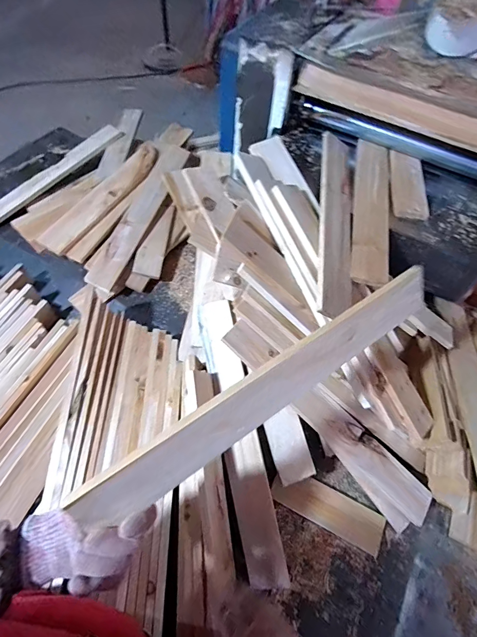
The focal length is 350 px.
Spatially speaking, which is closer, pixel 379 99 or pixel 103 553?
pixel 103 553

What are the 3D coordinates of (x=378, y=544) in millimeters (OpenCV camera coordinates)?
(256, 413, 638)

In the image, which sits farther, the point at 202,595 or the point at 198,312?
the point at 198,312

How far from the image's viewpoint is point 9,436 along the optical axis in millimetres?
656

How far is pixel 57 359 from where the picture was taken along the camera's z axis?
73.6 centimetres

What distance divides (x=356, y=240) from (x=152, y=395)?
0.51m

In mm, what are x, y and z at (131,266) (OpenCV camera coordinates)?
(-270, -131, 881)

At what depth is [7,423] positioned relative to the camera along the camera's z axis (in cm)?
66.3

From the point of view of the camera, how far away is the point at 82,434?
2.077 ft

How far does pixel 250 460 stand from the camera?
62.5 cm

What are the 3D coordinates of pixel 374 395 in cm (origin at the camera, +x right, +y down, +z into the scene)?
(22.9, 13.1, 58.8)

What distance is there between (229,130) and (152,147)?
254 mm

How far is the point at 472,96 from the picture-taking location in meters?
0.66

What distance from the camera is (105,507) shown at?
1.170ft

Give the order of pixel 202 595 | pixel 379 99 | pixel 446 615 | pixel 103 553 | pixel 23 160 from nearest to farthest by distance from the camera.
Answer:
pixel 103 553 < pixel 202 595 < pixel 446 615 < pixel 379 99 < pixel 23 160

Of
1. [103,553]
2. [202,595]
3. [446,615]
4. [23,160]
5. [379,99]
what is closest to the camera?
[103,553]

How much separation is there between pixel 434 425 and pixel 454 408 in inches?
3.26

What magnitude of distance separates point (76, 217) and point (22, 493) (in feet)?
2.04

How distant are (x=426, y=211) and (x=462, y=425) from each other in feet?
1.43

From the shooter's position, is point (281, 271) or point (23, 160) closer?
point (281, 271)

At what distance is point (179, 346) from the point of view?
751 millimetres

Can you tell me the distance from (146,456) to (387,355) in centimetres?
44.8

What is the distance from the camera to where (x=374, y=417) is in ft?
2.22
